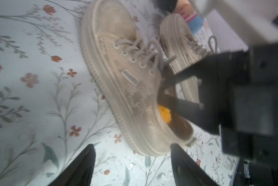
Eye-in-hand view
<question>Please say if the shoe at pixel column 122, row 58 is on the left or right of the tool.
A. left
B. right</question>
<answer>A.</answer>
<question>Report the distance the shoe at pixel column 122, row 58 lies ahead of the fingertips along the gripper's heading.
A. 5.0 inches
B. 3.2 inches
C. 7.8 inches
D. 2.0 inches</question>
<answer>B.</answer>
